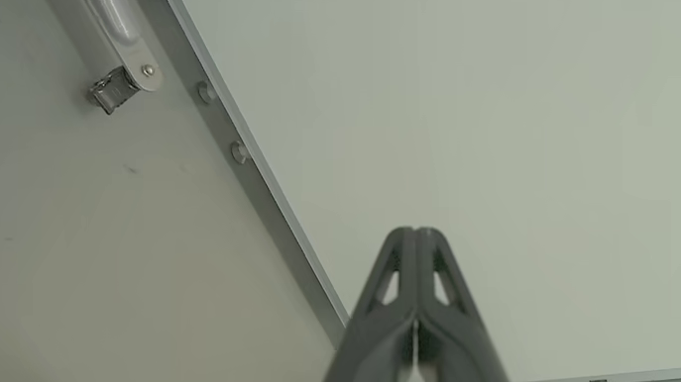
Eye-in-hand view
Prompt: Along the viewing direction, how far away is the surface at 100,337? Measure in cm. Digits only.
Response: 51.4

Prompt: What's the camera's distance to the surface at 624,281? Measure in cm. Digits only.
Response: 64.2

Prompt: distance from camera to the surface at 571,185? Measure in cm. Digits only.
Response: 59.1

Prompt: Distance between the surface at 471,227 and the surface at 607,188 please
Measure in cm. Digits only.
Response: 18.3

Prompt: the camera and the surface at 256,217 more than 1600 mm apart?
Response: No.

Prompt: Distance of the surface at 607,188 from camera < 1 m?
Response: Yes.

